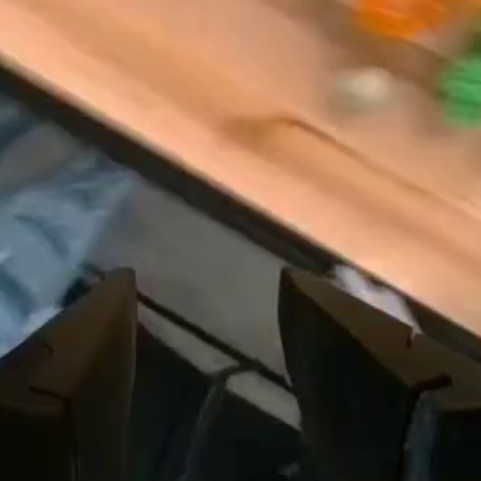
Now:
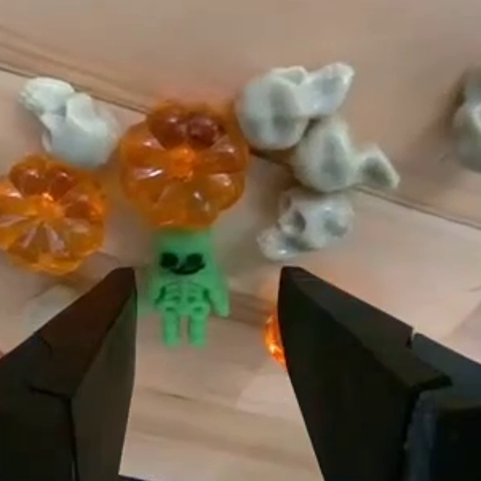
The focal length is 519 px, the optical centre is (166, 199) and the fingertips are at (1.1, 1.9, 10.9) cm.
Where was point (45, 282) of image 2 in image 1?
[366, 60]
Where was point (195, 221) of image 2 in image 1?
out of view
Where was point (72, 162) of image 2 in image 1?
out of view
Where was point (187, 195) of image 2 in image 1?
out of view
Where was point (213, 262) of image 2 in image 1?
out of view
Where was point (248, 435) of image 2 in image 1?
[469, 244]
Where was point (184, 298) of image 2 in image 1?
out of view
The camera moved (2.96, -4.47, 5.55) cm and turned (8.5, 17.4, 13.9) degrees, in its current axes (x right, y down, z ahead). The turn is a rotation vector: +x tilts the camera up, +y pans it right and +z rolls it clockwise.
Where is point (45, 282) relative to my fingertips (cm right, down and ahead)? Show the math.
Match in image 1: (366, 60)
Lens distortion: small
Without the rotation = (366, 60) rotated by (-8.5, -17.4, -13.9) degrees = (171, 124)
Parallax in y = 124 - 282 = -158 px
Pixels from centre = 124 - 199 = -75 px
Depth = (focal length × move down - pixels from centre × move ahead) / parallax = (519 × (-4.47) - (-75) × 5.55) / (-158) = (-2319.93 - (-416.25)) / (-158) = -1903.68 / (-158) = 12.0 cm
Right of the camera = (x - centre x) × depth / focal length = (45 - 166) × 12.0 / 519 = -2.8 cm
Down from the camera = (y - centre y) × depth / focal length = (282 - 199) × 12.0 / 519 = 1.9 cm
From the fingertips = (right, down, depth) - fingertips = (-2.8, 1.9, 12.0) - (1.1, 1.9, 10.9) = (-3.9, 0.0, 1.1) cm
Would the fingertips close on that exact spot? maybe
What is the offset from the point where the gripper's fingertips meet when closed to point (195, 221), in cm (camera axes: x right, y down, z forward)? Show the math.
Match in image 1: out of view, so can't triangulate
Depth ≈ 9.5 cm
Right of the camera = (x - centre x) × depth / focal length = (195 - 166) × 9.5 / 519 = 0.5 cm
Down from the camera = (y - centre y) × depth / focal length = (221 - 199) × 9.5 / 519 = 0.4 cm
From the fingertips = (right, down, depth) - fingertips = (0.5, 0.4, 9.5) - (1.1, 1.9, 10.9) = (-0.6, -1.5, -1.4) cm
Would the fingertips close on that exact spot? no
